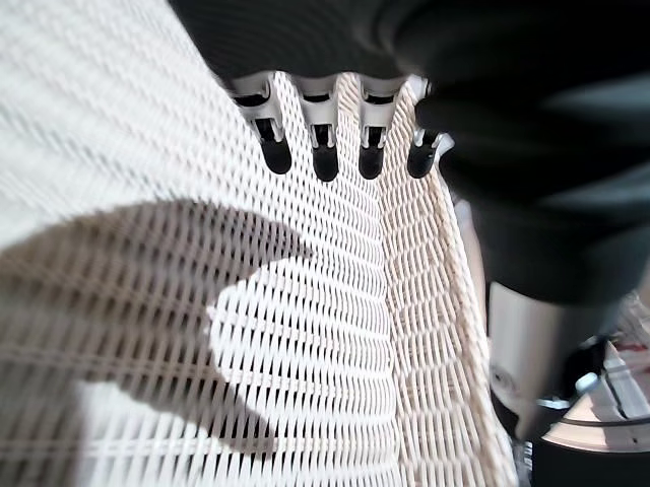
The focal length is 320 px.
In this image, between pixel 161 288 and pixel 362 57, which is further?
pixel 161 288

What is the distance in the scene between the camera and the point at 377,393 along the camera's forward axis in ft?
0.760

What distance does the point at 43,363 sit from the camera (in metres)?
0.122

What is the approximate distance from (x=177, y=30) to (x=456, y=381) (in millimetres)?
317

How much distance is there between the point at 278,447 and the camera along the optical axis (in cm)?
17.0

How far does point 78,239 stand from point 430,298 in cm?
23.0

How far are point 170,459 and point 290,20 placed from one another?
0.166m

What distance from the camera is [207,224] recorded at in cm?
19.0

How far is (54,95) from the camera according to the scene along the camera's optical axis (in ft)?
0.517

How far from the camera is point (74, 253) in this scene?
0.465 ft

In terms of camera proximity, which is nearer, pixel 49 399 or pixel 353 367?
pixel 49 399

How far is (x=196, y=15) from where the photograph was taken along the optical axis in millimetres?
65

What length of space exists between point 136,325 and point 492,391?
0.486 ft

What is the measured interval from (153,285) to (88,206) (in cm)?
4.7

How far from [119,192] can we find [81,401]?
0.099 meters

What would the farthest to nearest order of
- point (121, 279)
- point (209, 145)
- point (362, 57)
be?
1. point (209, 145)
2. point (121, 279)
3. point (362, 57)

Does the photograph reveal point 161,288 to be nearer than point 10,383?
No

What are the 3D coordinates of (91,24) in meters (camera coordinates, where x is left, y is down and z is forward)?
(0.140, -0.138, 0.184)

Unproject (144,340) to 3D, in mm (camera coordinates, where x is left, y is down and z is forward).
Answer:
(87, 36, 148)

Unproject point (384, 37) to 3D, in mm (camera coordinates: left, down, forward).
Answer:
(-9, -40, 57)

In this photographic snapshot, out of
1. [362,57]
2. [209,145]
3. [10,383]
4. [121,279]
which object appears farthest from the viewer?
[209,145]

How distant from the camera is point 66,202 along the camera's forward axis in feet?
0.479

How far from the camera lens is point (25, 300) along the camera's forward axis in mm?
125
